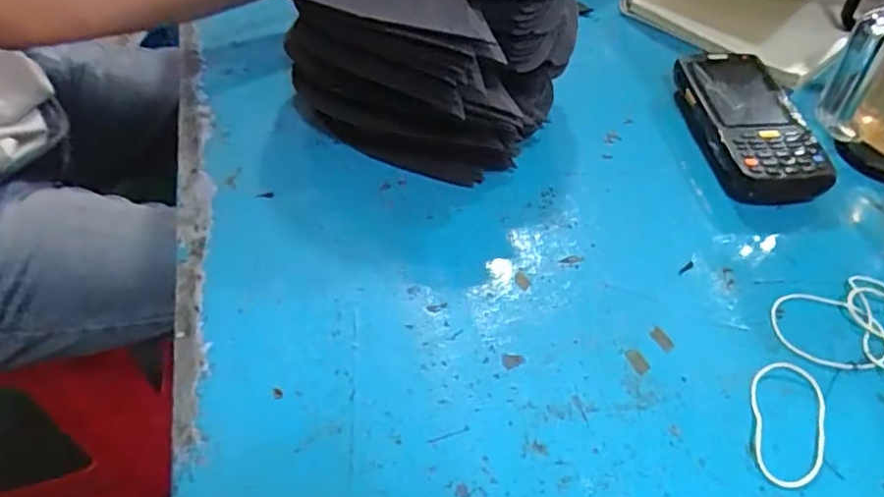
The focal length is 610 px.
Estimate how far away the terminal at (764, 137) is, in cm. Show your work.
Endpoints: (701, 54), (795, 203)
Real span ≈ 12.8 cm
Span in pixels = sqrt((795 - 701)^2 + (203 - 54)^2) = 176 px
Distance from the camera = focal length * real span / span in pixels = 610 * 12.8 / 176 = 44.4 cm
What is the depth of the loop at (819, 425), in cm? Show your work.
Endpoints: (788, 361), (788, 490)
Real span ≈ 6.3 cm
Span in pixels = 490 - 361 = 129 px
Distance from the camera = focal length * real span / span in pixels = 610 * 6.3 / 129 = 29.8 cm
